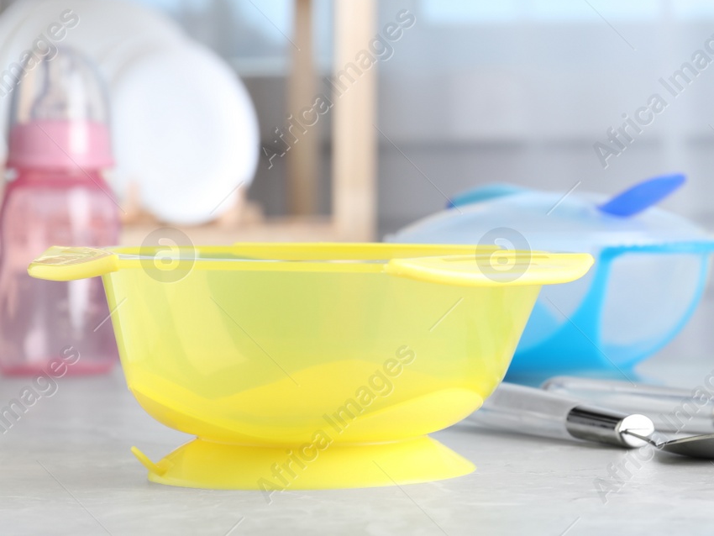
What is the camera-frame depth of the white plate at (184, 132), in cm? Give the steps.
Edges: (184, 40), (184, 224)
Physical size parallel to the image plane: about 11.7 cm
Apparent size = 224 - 40 = 184 px
Focal length: about 3860 px
Distance from the camera = focal length * physical size / apparent size = 3860 * 11.7 / 184 = 245.4 cm
